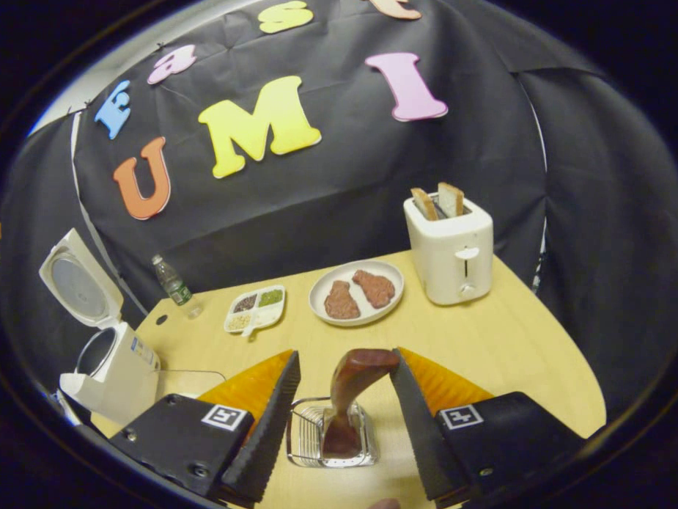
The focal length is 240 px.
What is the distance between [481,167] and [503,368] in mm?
643

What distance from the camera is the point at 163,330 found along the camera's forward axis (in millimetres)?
556

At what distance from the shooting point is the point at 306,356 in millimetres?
369

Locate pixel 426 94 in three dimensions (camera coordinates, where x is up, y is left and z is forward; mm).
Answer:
(541, -253, 503)

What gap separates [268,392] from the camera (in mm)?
88

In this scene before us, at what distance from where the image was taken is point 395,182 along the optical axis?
0.631 metres

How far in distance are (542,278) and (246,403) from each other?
1.095 metres

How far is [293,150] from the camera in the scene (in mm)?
608

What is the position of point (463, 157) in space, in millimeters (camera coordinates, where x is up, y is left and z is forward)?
(334, -371, 579)

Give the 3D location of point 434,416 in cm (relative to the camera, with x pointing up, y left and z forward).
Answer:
(-7.1, -3.7, 6.5)

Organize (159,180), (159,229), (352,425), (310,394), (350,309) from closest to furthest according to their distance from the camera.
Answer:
(352,425)
(310,394)
(350,309)
(159,180)
(159,229)

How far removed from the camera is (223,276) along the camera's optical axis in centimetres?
77.8

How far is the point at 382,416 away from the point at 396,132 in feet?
2.349

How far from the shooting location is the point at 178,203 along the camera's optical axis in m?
0.663

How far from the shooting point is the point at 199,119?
551mm

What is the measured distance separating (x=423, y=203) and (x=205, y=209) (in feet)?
2.175

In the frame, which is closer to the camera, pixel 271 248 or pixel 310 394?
pixel 310 394

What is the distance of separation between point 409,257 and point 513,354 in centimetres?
36.2

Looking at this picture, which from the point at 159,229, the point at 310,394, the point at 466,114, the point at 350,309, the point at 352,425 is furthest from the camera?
the point at 159,229

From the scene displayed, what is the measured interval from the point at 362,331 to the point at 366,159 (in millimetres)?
505

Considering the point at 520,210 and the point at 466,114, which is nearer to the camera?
the point at 466,114

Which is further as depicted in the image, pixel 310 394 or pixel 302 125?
pixel 302 125

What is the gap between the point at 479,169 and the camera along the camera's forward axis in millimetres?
588
